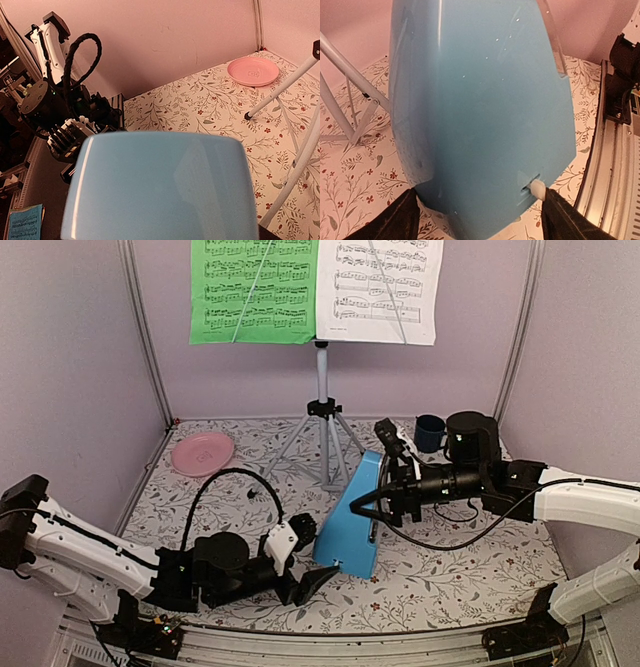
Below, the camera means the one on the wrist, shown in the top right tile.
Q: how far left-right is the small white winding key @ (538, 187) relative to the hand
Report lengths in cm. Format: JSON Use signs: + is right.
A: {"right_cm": 3.0}
